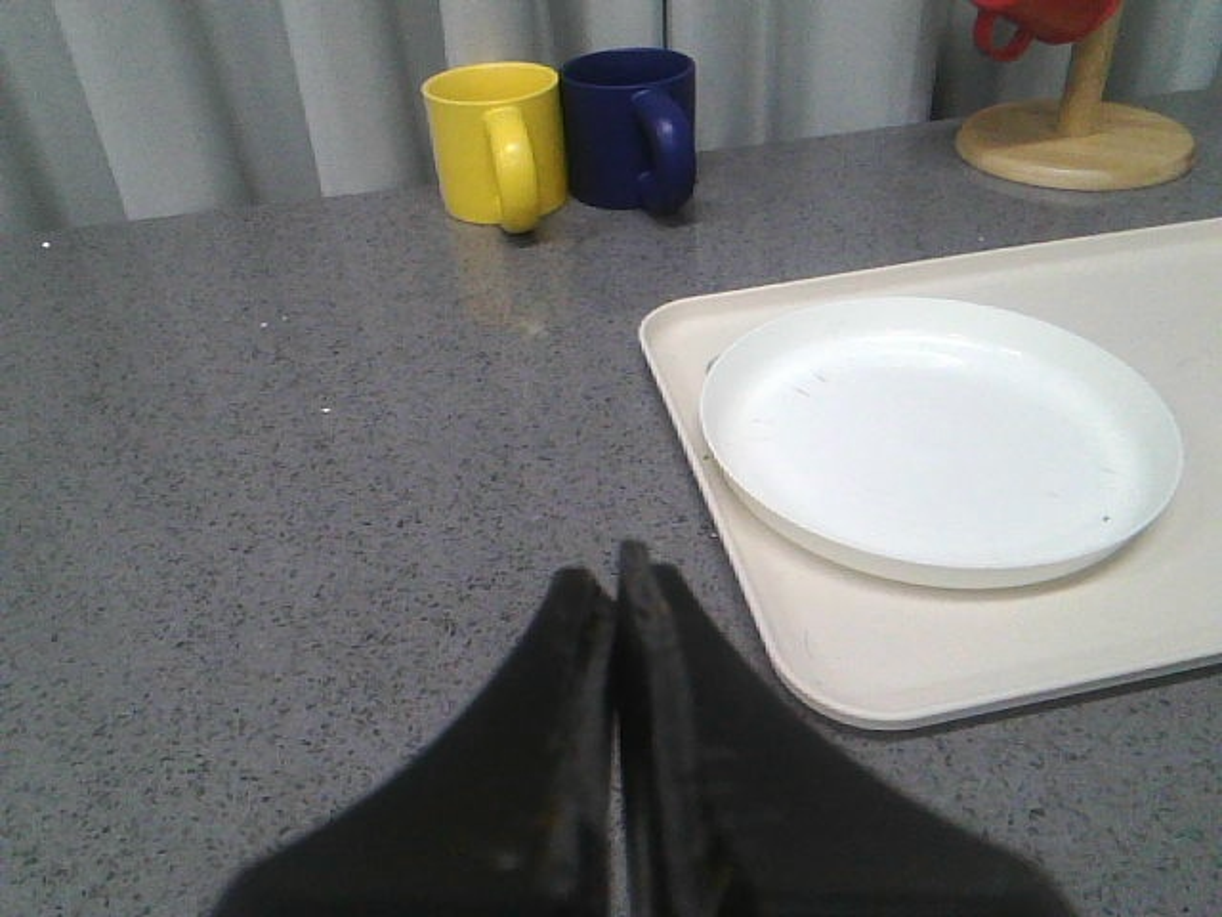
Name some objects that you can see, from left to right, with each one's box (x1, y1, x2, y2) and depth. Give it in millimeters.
1. yellow mug: [420, 61, 567, 233]; 562 mm
2. dark blue mug: [559, 48, 695, 216]; 578 mm
3. beige tray: [640, 220, 1222, 730]; 310 mm
4. white plate: [699, 296, 1182, 588]; 391 mm
5. wooden mug holder: [957, 11, 1195, 191]; 629 mm

